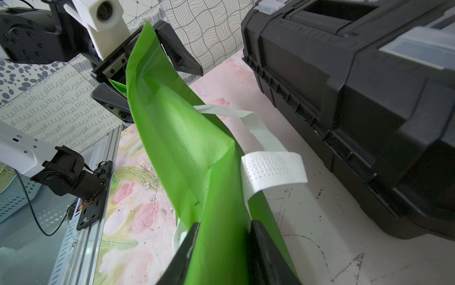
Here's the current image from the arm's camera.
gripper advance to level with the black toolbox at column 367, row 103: 2.6 in
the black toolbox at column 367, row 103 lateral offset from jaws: Right: 4.5 in
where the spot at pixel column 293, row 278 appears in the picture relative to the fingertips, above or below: Below
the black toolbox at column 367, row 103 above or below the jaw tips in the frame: Above
